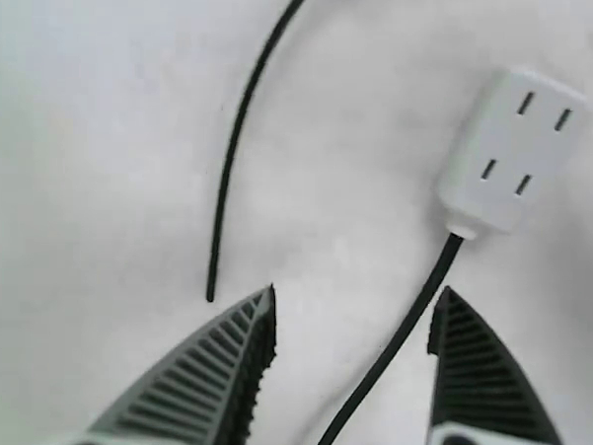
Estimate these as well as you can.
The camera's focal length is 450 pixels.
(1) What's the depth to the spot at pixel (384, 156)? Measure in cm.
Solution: about 15.1 cm
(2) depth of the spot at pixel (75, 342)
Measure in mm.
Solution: about 190 mm
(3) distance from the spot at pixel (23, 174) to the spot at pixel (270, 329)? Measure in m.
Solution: about 0.110 m
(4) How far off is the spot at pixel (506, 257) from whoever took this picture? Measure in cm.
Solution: about 16.3 cm
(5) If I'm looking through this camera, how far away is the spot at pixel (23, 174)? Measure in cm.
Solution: about 16.1 cm
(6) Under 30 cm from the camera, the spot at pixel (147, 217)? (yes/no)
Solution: yes
